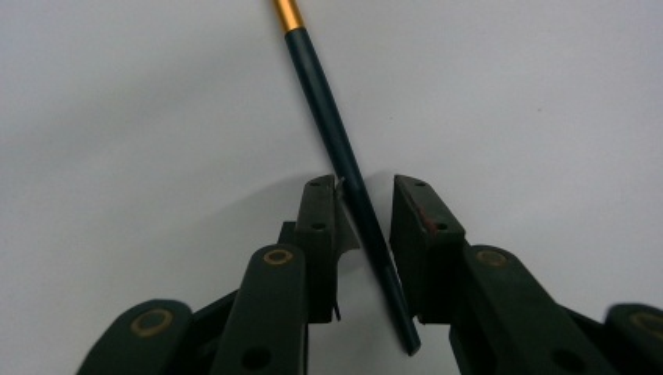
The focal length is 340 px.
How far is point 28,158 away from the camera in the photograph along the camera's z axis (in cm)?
10.7

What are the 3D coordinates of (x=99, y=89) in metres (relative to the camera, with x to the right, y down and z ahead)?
(-0.075, -0.032, 0.108)

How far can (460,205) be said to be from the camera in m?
0.11

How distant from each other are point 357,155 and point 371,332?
0.190 ft

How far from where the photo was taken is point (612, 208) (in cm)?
11.5

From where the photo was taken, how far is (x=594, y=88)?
4.54 inches

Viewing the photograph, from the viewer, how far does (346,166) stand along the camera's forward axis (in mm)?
101

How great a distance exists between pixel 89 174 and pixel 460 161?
12.0 cm

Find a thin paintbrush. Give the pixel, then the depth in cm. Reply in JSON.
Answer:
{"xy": [329, 117], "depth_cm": 10.7}

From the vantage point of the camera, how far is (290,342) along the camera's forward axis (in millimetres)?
46

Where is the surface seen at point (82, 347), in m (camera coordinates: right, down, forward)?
(-0.079, 0.050, 0.106)

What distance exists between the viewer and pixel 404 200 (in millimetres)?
85

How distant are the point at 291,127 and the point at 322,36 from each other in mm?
32

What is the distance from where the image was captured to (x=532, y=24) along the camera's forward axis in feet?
0.38

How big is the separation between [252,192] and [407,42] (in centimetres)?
7.1
